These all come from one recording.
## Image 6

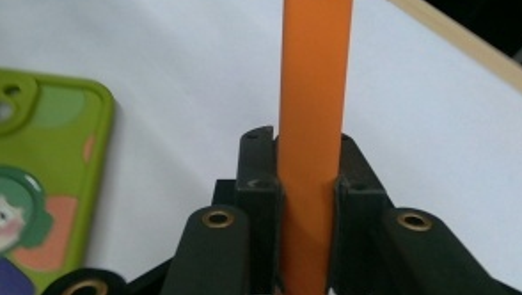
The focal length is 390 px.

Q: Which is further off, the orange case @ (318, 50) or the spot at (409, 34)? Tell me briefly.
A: The spot at (409, 34) is the farther one.
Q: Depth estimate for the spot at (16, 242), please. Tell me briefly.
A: 0.139 m from the camera.
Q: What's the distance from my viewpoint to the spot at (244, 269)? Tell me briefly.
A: It's 0.057 m away.
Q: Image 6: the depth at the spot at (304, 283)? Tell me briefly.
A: About 0.084 m from the camera.
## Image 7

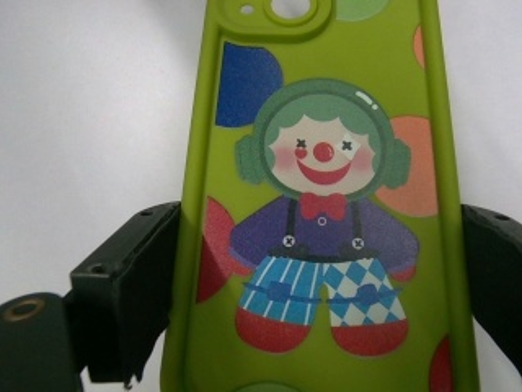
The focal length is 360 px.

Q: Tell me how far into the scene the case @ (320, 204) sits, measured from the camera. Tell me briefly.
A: Roughly 0.083 m from the viewpoint.
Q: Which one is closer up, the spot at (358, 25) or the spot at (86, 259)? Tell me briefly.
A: The spot at (86, 259) is nearer.
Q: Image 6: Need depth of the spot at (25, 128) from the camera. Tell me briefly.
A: 0.167 m from the camera.
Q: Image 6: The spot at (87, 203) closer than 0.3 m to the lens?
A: Yes
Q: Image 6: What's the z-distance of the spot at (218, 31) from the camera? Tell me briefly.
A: Its depth is about 0.263 m.
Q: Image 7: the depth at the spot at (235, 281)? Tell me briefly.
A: I'd say 0.079 m.
